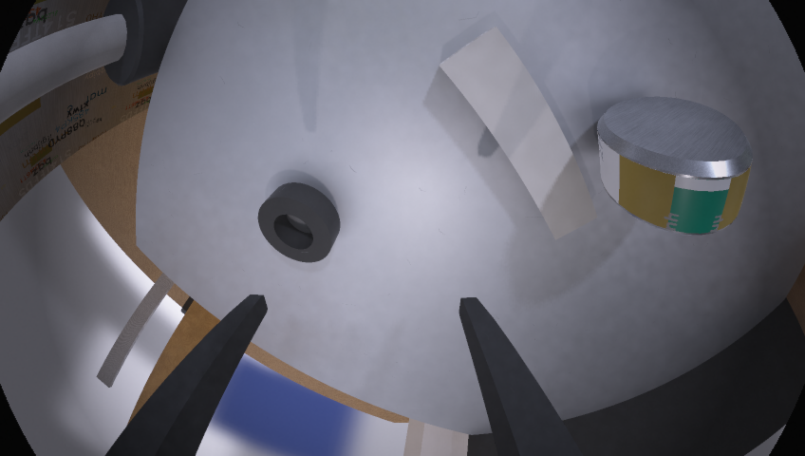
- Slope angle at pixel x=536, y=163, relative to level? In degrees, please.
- about 0 deg
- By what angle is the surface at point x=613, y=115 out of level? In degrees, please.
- about 90 deg
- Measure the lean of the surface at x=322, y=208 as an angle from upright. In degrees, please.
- about 0 deg
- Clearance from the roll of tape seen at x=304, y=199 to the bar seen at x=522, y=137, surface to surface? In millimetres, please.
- about 111 millimetres
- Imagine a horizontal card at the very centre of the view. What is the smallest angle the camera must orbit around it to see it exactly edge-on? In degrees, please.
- about 50 deg
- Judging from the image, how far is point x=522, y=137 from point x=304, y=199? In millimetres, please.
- about 133 millimetres
